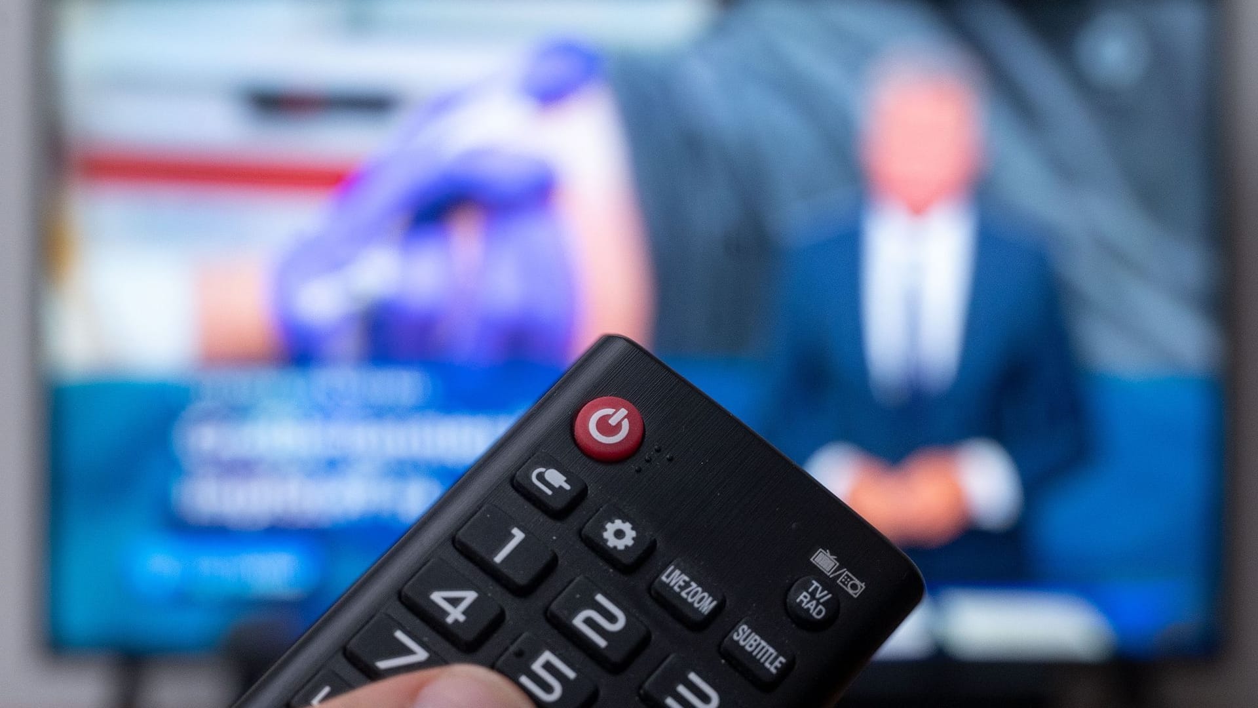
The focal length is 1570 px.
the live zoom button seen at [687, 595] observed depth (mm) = 178
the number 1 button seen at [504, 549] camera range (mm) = 180
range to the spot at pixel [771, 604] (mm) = 178
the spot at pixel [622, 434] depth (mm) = 184
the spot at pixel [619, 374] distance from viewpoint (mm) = 187
